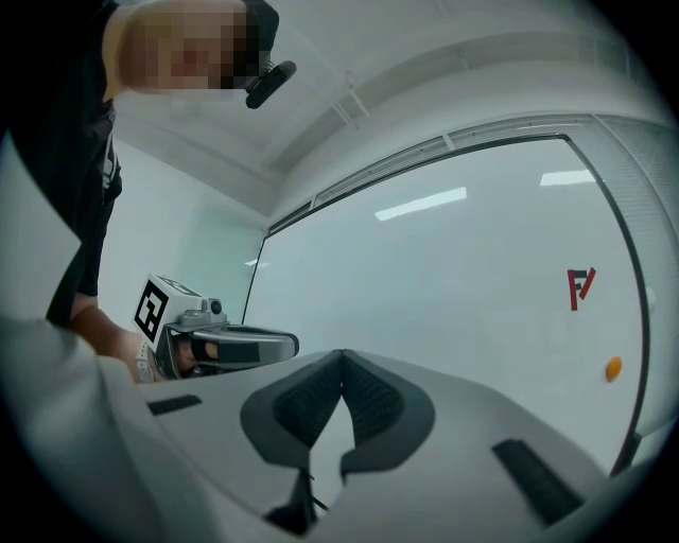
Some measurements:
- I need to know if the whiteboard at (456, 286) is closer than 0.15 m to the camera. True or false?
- False.
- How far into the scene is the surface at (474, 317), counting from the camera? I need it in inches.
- In camera coordinates, the surface at (474, 317) has a depth of 7 in.
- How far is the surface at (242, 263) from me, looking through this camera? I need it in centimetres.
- Measured from the camera, the surface at (242, 263) is 169 cm away.
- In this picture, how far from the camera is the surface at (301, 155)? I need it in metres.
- The distance from the camera to the surface at (301, 155) is 2.10 m.
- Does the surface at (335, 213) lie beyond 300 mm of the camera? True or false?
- True.
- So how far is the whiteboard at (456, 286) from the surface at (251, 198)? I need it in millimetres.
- Taking depth into account, the whiteboard at (456, 286) and the surface at (251, 198) are 2530 mm apart.
